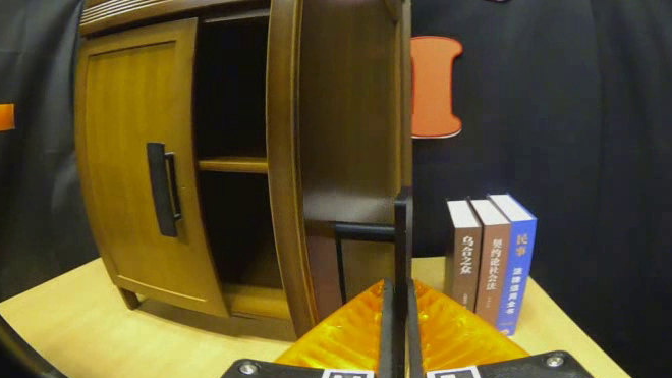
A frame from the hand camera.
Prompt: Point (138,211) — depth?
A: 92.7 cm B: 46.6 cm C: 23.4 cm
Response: B

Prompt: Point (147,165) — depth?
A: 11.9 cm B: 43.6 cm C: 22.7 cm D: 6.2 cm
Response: B

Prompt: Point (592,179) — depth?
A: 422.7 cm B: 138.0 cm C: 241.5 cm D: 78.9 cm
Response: D

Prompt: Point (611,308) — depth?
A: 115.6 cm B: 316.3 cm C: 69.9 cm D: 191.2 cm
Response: C

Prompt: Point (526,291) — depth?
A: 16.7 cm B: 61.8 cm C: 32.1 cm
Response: B

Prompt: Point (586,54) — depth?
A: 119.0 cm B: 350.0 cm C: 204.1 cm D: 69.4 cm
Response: D

